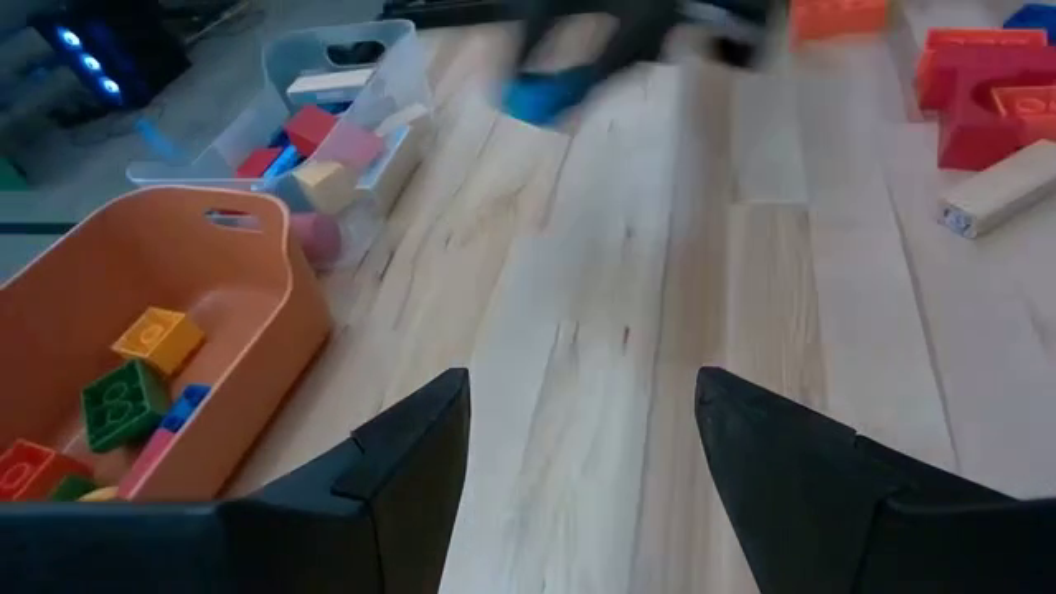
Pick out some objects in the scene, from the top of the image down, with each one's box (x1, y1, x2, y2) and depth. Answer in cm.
clear plastic bin: [127, 20, 432, 213], 39.5 cm
orange toy brick: [914, 28, 1048, 111], 34.2 cm
red toy brick: [936, 48, 1056, 170], 29.5 cm
wooden block: [375, 104, 431, 137], 42.1 cm
red toy brick: [284, 106, 337, 158], 38.7 cm
pink block: [315, 122, 384, 172], 34.0 cm
wooden block: [353, 124, 424, 214], 37.3 cm
wooden block: [942, 140, 1056, 238], 27.6 cm
red toy brick: [236, 147, 282, 178], 40.2 cm
wooden block: [294, 162, 360, 214], 33.5 cm
orange plastic bin: [0, 186, 332, 500], 33.2 cm
pink block: [290, 213, 342, 267], 33.8 cm
yellow toy brick: [112, 307, 205, 376], 30.5 cm
green toy brick: [81, 360, 170, 452], 28.0 cm
pink block: [117, 427, 175, 500], 25.3 cm
orange toy brick: [0, 439, 92, 502], 26.2 cm

